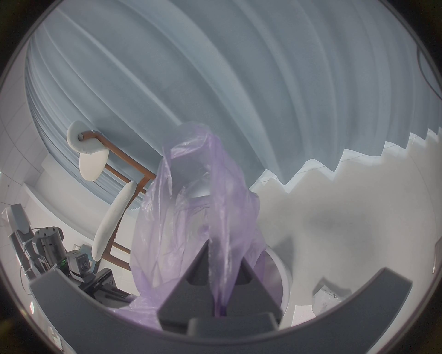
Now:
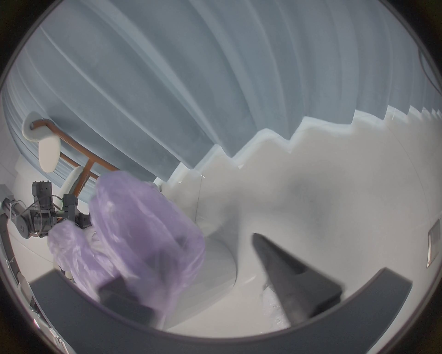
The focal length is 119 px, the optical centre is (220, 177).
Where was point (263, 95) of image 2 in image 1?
[317, 135]
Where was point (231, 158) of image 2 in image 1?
[283, 184]
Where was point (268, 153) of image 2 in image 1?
[315, 182]
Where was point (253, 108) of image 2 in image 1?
[305, 143]
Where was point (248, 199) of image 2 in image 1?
[300, 222]
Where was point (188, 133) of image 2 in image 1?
[246, 160]
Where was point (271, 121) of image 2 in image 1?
[318, 153]
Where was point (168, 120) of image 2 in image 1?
[232, 149]
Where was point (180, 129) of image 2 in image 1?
[241, 157]
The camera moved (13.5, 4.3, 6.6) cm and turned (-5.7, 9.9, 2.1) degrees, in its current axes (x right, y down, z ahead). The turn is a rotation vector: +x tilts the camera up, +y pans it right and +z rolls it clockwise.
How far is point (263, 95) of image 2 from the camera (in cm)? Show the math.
In image 1: (317, 135)
Lens distortion: too large to triangulate
Depth by eye ≈ 27.1 cm
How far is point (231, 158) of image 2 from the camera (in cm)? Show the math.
In image 1: (283, 184)
Lens distortion: too large to triangulate
Depth by eye ≈ 45.4 cm
